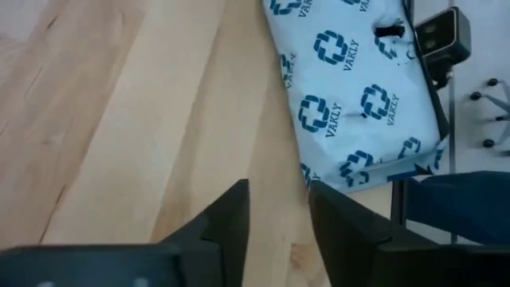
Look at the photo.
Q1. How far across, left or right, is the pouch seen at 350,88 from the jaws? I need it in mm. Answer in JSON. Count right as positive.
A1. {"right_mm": 55}

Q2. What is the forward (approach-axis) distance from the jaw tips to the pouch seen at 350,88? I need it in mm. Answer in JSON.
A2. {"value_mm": 87}

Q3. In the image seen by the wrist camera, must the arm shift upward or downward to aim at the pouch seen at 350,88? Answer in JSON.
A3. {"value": "up"}

